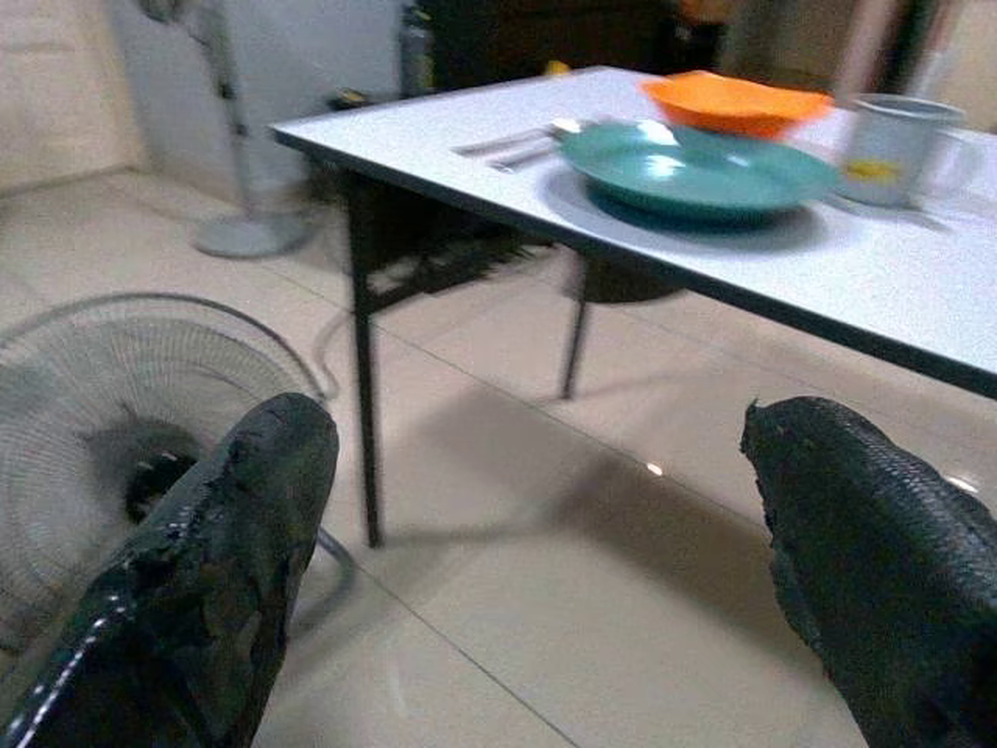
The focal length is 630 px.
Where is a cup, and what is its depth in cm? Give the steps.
Pixel: (898, 131)
Opposite edges: (901, 206), (922, 99)
Apparent size = sqrt((922 - 901)**2 + (206 - 99)**2) = 109 px
Actual size ~ 9.6 cm
Depth = focal length * actual size / apparent size = 630 * 9.6 / 109 = 55.5 cm
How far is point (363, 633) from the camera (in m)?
0.94
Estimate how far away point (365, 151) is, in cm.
61.4
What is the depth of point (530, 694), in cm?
88.4
